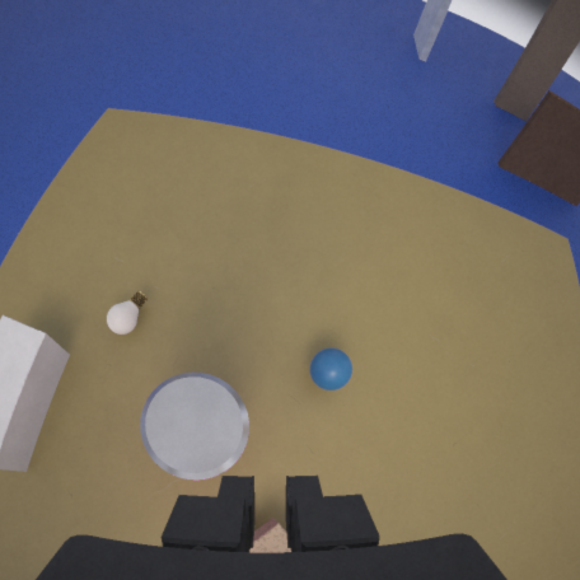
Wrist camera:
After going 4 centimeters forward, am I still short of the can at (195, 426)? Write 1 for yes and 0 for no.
1
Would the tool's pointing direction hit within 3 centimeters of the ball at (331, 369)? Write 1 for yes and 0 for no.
0
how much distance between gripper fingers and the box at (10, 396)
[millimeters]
approx 248 millimeters
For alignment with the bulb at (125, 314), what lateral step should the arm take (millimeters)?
It comes to 134 millimeters to the left.
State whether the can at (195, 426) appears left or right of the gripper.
I'd say left.
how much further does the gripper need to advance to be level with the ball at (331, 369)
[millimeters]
192 millimeters or so.
